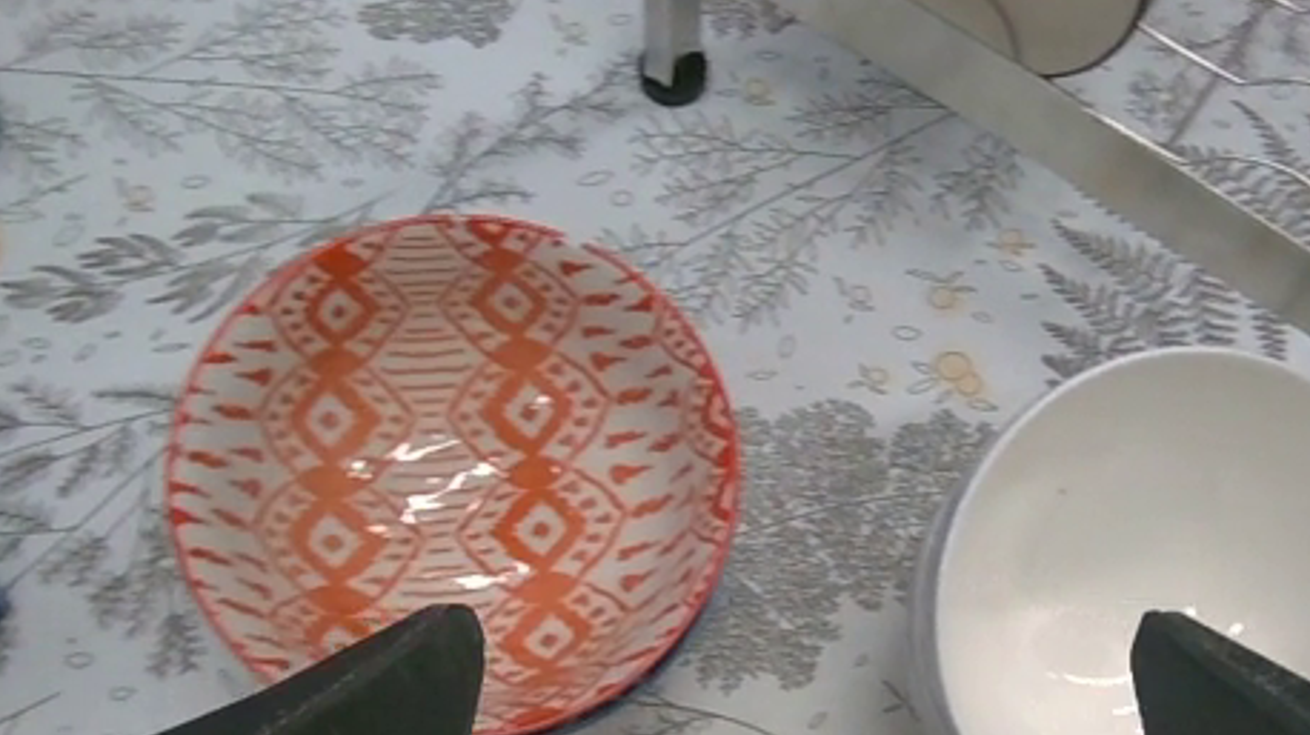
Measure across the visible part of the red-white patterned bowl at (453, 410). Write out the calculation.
Real span ≈ 11.7 cm
Edges: (185, 392), (727, 543)
Apparent span = √((727 - 185)² + (543 - 392)²) = 563 px
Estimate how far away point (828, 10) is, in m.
0.32
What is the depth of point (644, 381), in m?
0.27
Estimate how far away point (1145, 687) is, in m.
0.15
